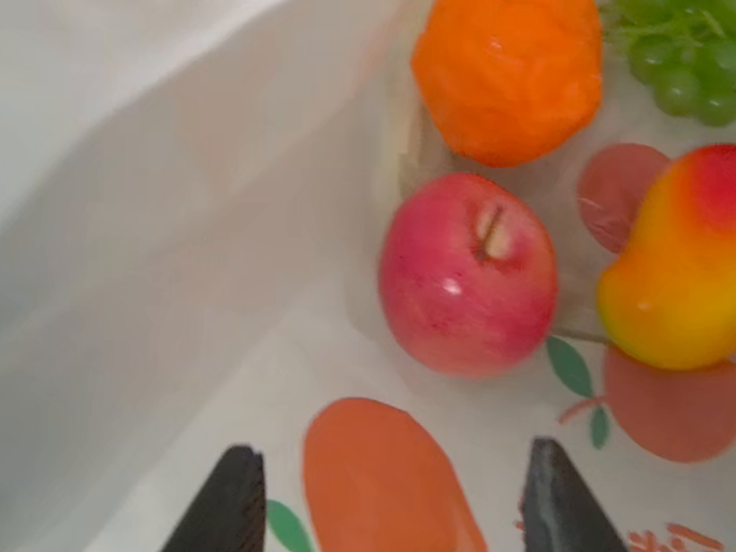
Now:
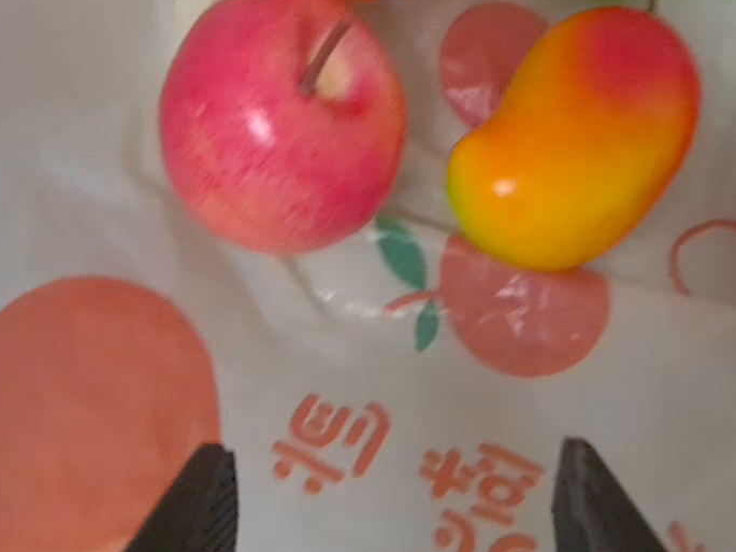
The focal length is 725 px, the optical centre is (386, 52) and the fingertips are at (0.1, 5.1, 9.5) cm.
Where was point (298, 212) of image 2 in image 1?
[489, 346]
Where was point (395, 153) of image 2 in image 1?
[552, 292]
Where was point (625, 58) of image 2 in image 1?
[726, 193]
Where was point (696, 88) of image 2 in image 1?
out of view
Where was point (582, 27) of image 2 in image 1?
[688, 169]
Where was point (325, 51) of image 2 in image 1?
[489, 228]
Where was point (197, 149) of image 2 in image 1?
[412, 310]
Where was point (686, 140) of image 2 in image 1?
out of view
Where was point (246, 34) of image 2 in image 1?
[432, 224]
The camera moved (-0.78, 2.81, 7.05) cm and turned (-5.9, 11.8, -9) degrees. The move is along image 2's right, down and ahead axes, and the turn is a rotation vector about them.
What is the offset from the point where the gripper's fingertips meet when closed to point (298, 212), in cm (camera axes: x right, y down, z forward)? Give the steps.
Match in image 1: (489, 346)
Lens distortion: small, but non-square pixels can throw off triangulation
Depth by eye ≈ 16.2 cm
Right of the camera ≈ -2.0 cm
Down from the camera ≈ 3.3 cm
From the fingertips = (right, down, depth) - fingertips = (-2.0, 3.3, 16.2) - (0.1, 5.1, 9.5) = (-2.1, -1.8, 6.7) cm
Between the fingers? no
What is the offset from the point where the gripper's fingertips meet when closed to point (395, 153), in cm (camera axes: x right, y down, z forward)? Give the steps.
Match in image 1: (552, 292)
Lens distortion: small, but non-square pixels can throw off triangulation
Depth by eye ≈ 17.5 cm
Right of the camera = (x - centre x) * depth / focal length = (395 - 386) * 17.5 / 725 = 0.2 cm
Down from the camera = (y - centre y) * depth / focal length = (153 - 52) * 17.5 / 725 = 2.4 cm
From the fingertips = (right, down, depth) - fingertips = (0.2, 2.4, 17.5) - (0.1, 5.1, 9.5) = (0.1, -2.7, 8.0) cm
Between the fingers? no
